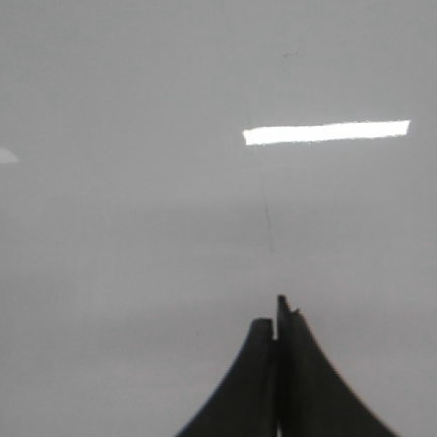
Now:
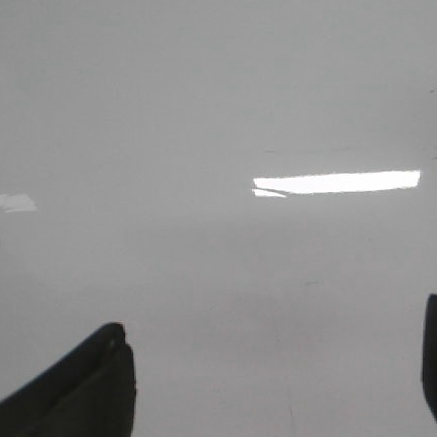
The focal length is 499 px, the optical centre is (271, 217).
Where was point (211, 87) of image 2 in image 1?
out of view
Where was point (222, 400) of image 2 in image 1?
[181, 203]
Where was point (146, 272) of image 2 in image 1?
[82, 45]
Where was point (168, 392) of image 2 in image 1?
[116, 195]
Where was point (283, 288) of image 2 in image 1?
[253, 61]
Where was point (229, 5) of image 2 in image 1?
out of view
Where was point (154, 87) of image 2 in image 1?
out of view
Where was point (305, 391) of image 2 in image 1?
[282, 189]
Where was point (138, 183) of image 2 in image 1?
out of view
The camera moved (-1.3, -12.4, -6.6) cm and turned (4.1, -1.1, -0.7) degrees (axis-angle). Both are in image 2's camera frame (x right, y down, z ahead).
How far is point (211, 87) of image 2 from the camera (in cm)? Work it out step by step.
In image 1: out of view, so can't triangulate
Depth by eye ≈ 37.7 cm
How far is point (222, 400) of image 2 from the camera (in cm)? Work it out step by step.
In image 1: (181, 203)
Lens distortion: small
Corrected for the turn = (181, 203) rotated by (-4.1, 1.1, 0.7) degrees = (191, 238)
Shift in y = 238 - 400 = -162 px
Pixels from centre = 238 - 217 = 21 px
Depth = (focal length × move down - pixels from centre × move ahead) / shift = (499 × (-12.4) - 21 × (-6.6)) / (-162) = (-6187.6 - (-138.6)) / (-162) = -6049 / (-162) = 37.3 cm
